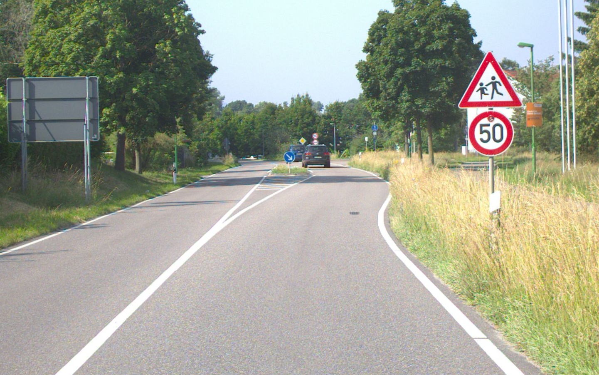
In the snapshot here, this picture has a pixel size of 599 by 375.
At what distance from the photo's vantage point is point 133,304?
13.7 m

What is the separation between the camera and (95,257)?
20089mm

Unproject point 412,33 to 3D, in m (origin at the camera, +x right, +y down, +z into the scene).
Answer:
(6.05, -8.22, 76.38)

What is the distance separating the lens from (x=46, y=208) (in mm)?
32535

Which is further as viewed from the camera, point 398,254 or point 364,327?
point 398,254

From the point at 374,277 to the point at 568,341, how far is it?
22.5 feet

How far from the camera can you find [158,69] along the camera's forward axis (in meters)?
61.4

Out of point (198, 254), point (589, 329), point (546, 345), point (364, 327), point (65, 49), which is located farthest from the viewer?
point (65, 49)

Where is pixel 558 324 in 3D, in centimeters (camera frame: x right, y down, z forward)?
(192, 101, 1056)

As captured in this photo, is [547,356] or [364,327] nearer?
[547,356]

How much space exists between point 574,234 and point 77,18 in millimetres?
51125

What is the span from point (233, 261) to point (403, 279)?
10.0 feet

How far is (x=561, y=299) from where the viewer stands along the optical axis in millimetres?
10894

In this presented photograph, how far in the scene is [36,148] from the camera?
144 feet

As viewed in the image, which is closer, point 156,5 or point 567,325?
point 567,325

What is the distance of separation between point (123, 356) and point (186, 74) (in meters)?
51.3

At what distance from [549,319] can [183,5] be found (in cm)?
5254

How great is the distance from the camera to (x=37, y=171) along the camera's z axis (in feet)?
128

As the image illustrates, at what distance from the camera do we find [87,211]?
3236 centimetres

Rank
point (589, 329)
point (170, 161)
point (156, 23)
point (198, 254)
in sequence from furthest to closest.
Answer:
point (170, 161) → point (156, 23) → point (198, 254) → point (589, 329)

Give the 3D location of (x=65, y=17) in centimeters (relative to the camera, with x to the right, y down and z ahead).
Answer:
(-1013, -730, 6172)

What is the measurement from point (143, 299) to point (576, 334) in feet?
18.0

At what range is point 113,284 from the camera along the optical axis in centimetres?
1575
